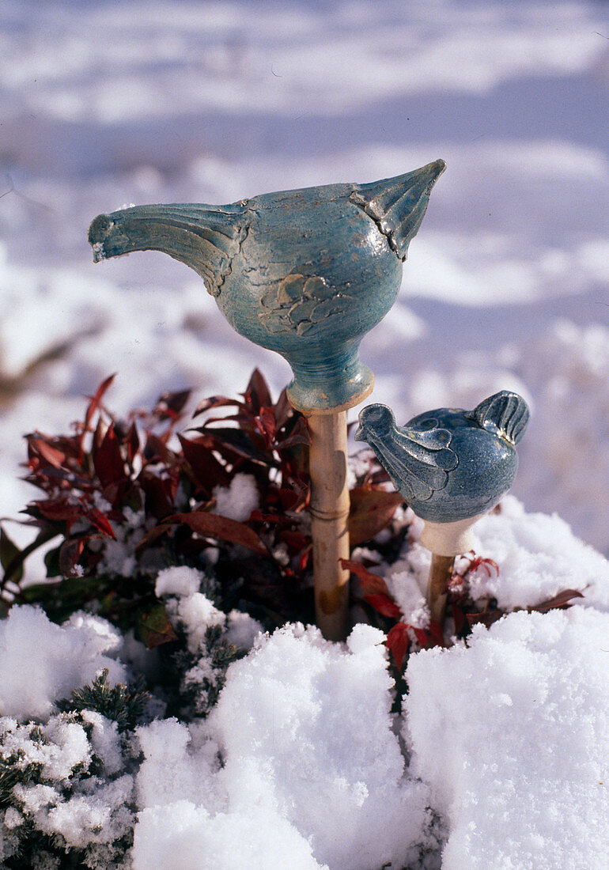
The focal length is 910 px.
- lens-to-ceramic bird ornament at (297, 310) distance (centimeters): 53.2
- depth at point (111, 727) (centimeters): 59.2
- depth of point (579, 666) (centimeters): 58.5
